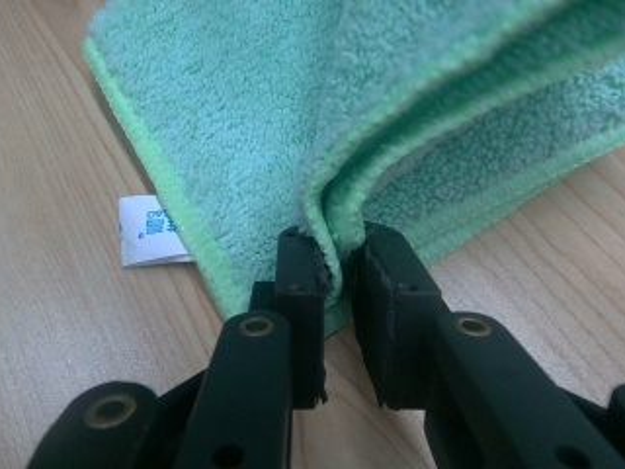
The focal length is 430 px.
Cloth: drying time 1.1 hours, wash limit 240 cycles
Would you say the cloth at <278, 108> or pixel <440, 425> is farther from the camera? The cloth at <278, 108>.
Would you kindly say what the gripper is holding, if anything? A folded teal cloth
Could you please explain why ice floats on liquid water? Ice floats because it is less dense than liquid water.
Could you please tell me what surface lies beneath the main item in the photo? The main item is lying on a surface with a light wood grain.
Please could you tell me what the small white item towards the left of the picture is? A fabric label with blue print
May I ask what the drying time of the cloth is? The drying time of the cloth is 1.1 hours.
